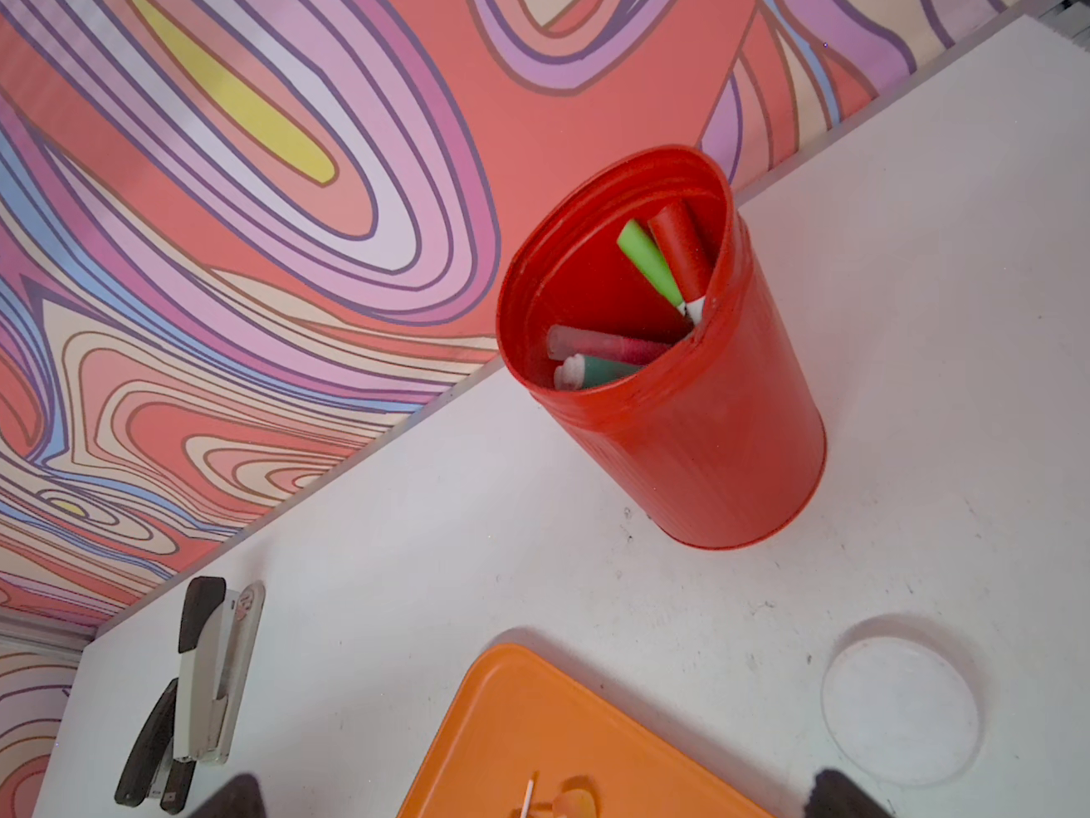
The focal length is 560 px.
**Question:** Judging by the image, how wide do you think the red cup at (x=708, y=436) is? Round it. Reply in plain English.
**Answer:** The physical width of the red cup at (x=708, y=436) comes out to 0.10 metres.

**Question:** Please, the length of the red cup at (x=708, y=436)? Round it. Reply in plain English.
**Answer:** The longest measurement of the red cup at (x=708, y=436) is around 0.18 metres.

